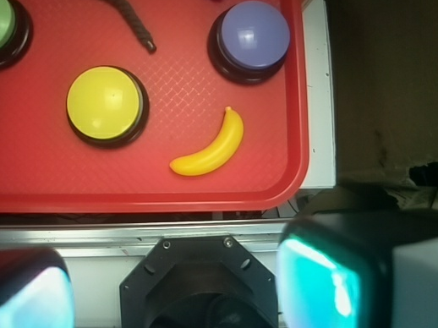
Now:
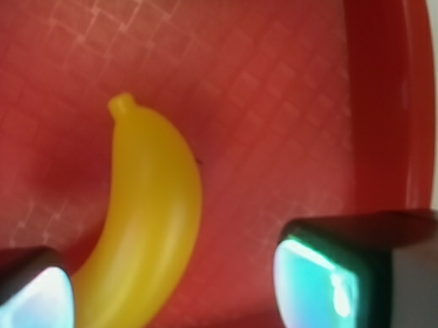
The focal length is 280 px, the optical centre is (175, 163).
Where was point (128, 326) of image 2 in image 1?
[218, 161]
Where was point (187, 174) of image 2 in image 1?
[241, 125]
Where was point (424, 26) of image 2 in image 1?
[305, 105]
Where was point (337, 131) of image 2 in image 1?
[283, 133]
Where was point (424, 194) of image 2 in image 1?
[306, 150]
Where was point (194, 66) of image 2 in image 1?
[245, 106]
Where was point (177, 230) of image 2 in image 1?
[237, 136]
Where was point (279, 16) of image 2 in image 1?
[269, 99]
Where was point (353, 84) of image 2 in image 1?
[288, 121]
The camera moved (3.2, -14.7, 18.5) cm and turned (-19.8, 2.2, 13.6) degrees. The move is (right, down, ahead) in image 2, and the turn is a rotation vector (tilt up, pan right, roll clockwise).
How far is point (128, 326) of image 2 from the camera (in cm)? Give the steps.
Same point in image 1: (218, 161)
Lens distortion: too large to triangulate
Depth ≈ 7.3 cm
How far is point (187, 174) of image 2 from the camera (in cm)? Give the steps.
Same point in image 1: (241, 125)
Lens distortion: small
Without the rotation = (241, 125) rotated by (19.8, -2.2, -13.6) degrees = (213, 3)
Disparity in y = 3 − 174 = -171 px
Pixels from centre = 3 − 163 = -160 px
Depth = (focal length × move down − pixels from centre × move ahead) ÷ disparity = (280 × (-14.7) − (-160) × 18.5) ÷ (-171) = (-4116 − (-2960)) ÷ (-171) = -1156 ÷ (-171) = 6.8 cm
